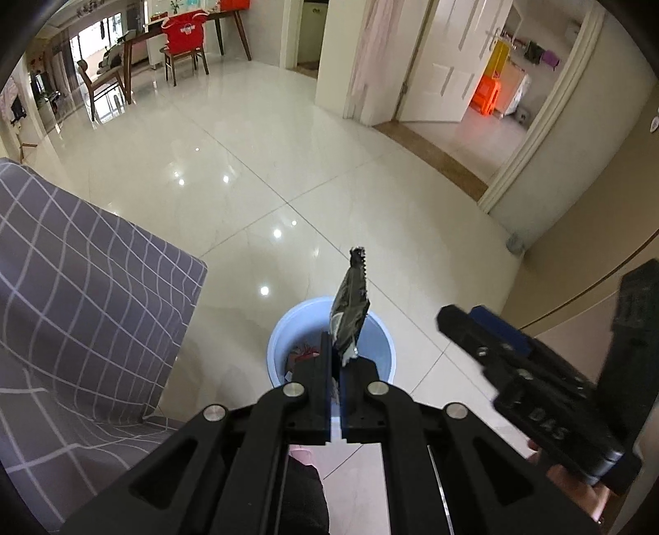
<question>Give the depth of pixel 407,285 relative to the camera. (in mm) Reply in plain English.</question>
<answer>Looking through the camera, pixel 407,285 is about 836 mm away.</answer>
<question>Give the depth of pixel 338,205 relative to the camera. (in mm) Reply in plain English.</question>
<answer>Looking through the camera, pixel 338,205 is about 969 mm away.</answer>
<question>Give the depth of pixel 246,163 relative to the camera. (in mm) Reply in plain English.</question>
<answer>Looking through the camera, pixel 246,163 is about 1029 mm away.</answer>
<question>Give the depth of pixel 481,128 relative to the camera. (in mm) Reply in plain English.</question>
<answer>Looking through the camera, pixel 481,128 is about 1797 mm away.</answer>
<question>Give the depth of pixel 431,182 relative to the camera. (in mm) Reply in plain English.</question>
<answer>Looking through the camera, pixel 431,182 is about 1156 mm away.</answer>
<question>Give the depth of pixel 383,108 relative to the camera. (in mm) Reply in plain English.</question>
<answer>Looking through the camera, pixel 383,108 is about 1291 mm away.</answer>
